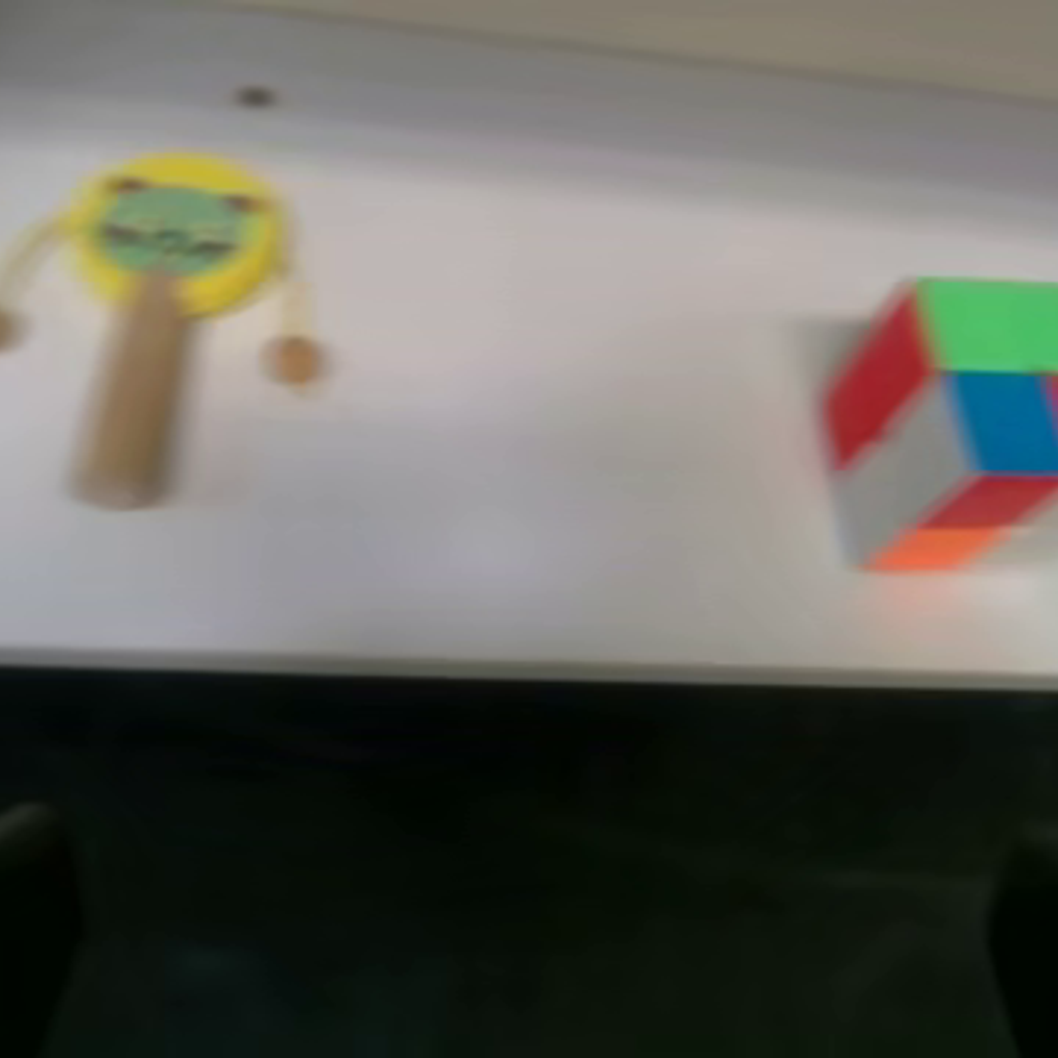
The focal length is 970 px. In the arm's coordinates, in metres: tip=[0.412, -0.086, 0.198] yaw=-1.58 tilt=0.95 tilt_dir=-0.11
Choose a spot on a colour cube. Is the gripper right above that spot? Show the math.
Colour cube: at (1000, 421)
Going straight down, the gripper lands at: (447, 936)
Gap right in the picture ≈ 0.098 m
Gap up in the picture ≈ 0.091 m
Picture right, in the arm's axes = (cos(yaw), sin(yaw)) = (cos(-1.58), sin(-1.58)) = (-0.009, -1.000)
Picture up, in the arm's axes = (-sin(yaw), cos(yaw)) = (1.000, -0.009)
Move = gap right * picture right + gap up * picture up = 0.098 * (-0.009, -1.000) + 0.091 * (1.000, -0.009) = (0.090, -0.099) m
Goal = tip + move = (0.412, -0.086) + (0.090, -0.099) = (0.502, -0.185) m
Length of the move = sqrt(0.090^2 + (-0.099)^2) = 0.134 m
Lined up (within 0.02 m)? 0.134 >= 0.02, so no
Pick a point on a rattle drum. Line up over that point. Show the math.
Rattle drum: at (160, 295)
Going straight down, the gripper lands at: (447, 936)
Gap right in the picture ≈ -0.080 m
Gap up in the picture ≈ 0.131 m
Picture right, in the arm's axes = (cos(yaw), sin(yaw)) = (cos(-1.58), sin(-1.58)) = (-0.009, -1.000)
Picture up, in the arm's axes = (-sin(yaw), cos(yaw)) = (1.000, -0.009)
Move = gap right * picture right + gap up * picture up = -0.080 * (-0.009, -1.000) + 0.131 * (1.000, -0.009) = (0.132, 0.079) m
Goal = tip + move = (0.412, -0.086) + (0.132, 0.079) = (0.544, -0.007) m
Length of the move = sqrt(0.132^2 + 0.079^2) = 0.154 m
Lined up before the move (within 0.02 m)? 0.154 >= 0.02, so no
